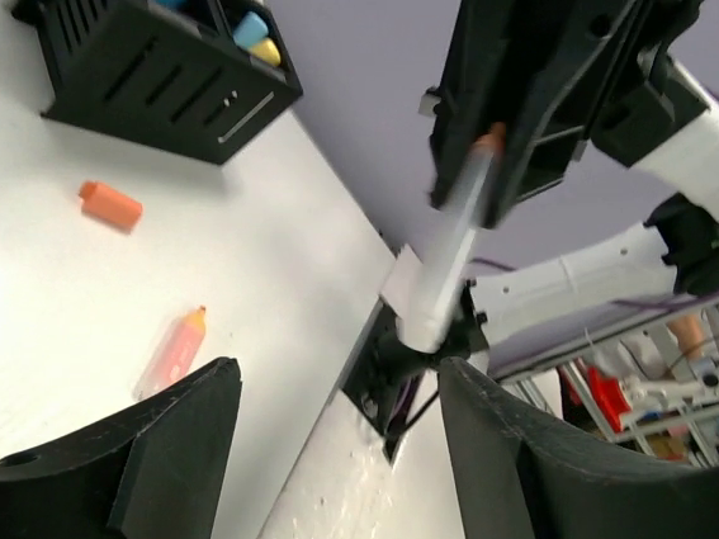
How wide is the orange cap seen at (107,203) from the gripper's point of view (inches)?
1 inch
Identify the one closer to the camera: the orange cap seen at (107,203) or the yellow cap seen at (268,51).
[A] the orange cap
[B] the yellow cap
[A] the orange cap
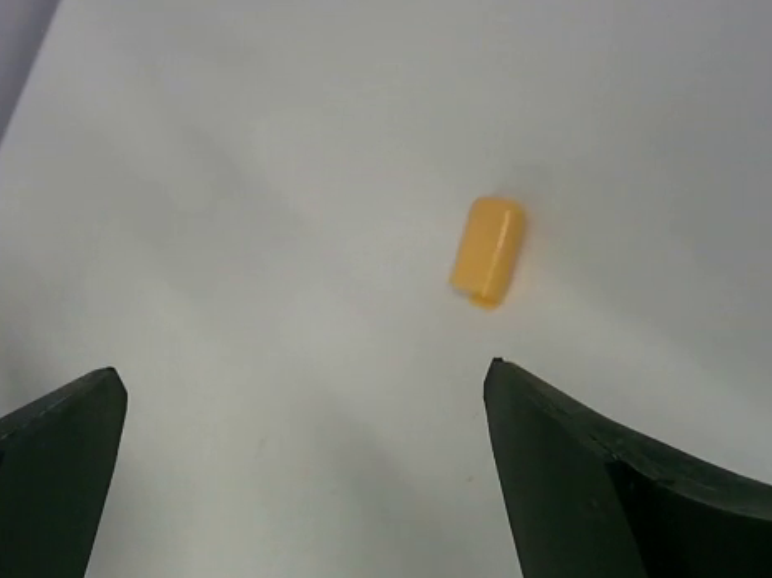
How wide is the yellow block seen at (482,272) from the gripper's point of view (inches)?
1 inch
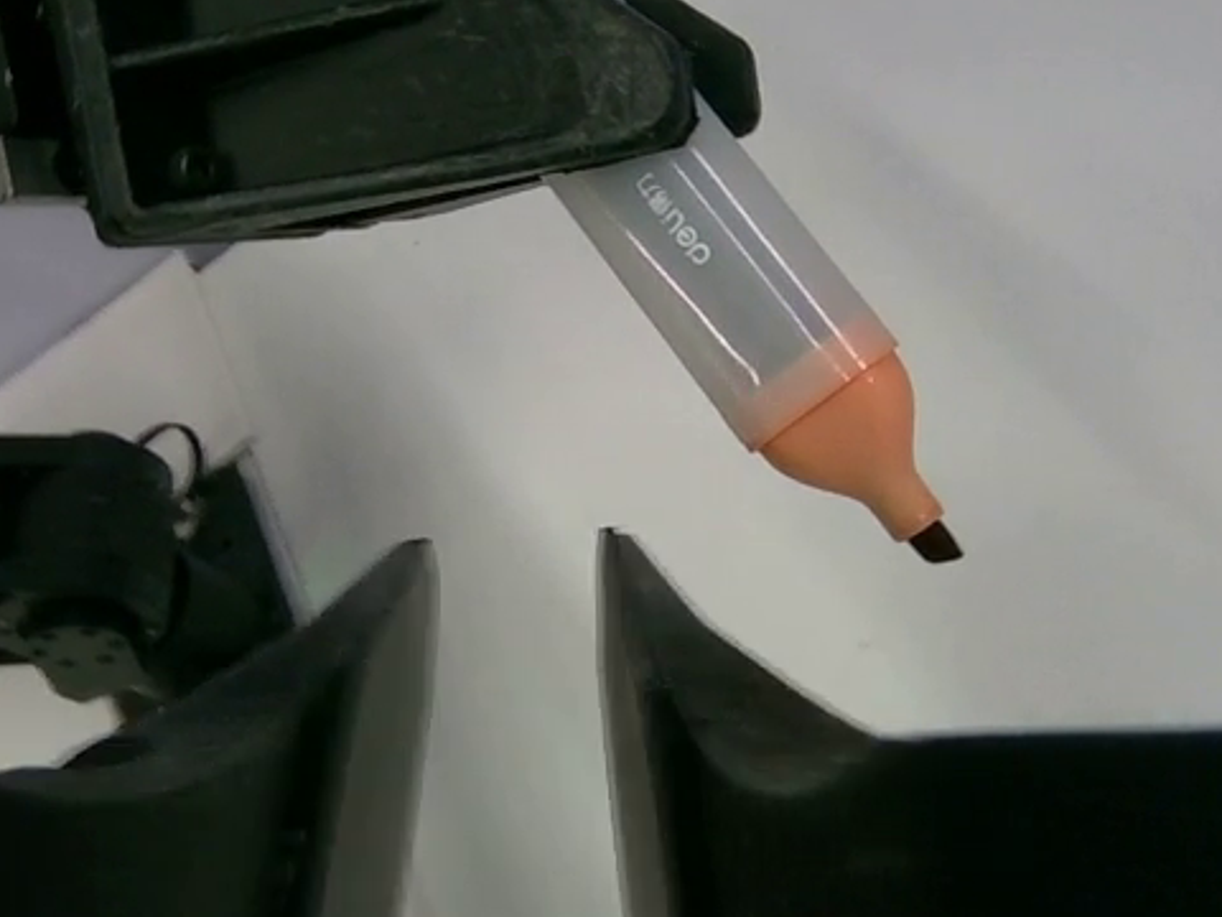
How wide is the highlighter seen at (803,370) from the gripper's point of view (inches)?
1 inch
